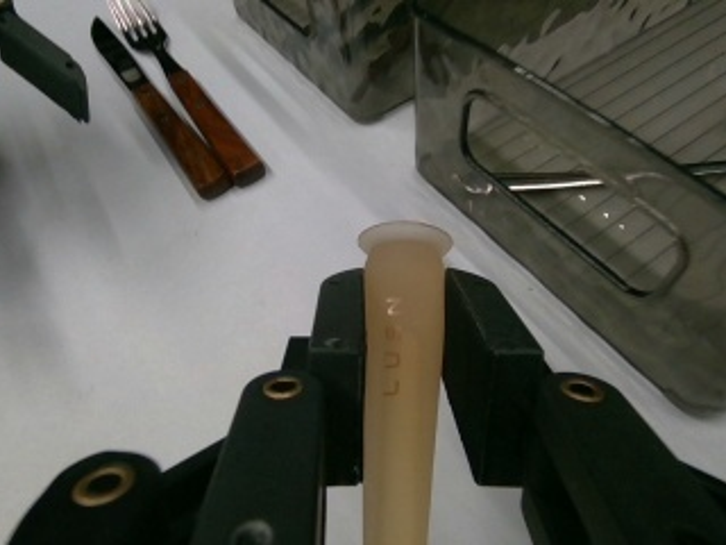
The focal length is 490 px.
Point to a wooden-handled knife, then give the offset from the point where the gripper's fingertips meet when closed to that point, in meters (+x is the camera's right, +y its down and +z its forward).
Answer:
(171, 121), offset (-0.105, -0.084, 0.139)

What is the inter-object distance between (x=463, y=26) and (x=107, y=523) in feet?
0.639

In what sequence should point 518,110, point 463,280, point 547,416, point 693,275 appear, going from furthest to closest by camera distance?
point 518,110 → point 693,275 → point 463,280 → point 547,416

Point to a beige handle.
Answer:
(402,375)

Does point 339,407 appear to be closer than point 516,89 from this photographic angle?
Yes

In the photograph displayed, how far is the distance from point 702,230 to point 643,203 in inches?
0.60

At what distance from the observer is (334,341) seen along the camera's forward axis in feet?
0.230

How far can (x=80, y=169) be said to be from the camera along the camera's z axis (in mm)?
253

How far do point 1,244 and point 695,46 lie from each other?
36.0cm

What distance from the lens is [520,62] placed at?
22.6 centimetres

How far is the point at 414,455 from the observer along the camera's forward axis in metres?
0.081

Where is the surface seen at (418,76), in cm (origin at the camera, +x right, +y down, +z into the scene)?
(2.1, -7.3, 18.4)

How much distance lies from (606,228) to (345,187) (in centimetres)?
11.1

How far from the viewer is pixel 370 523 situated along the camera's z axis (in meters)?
0.081

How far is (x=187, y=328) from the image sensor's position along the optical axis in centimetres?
19.3

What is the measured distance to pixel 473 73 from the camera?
156 millimetres

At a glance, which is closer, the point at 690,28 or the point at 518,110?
the point at 518,110

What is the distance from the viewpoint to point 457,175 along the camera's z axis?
7.75 inches

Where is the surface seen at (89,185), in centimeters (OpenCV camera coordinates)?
(-13.8, -4.4, 24.5)
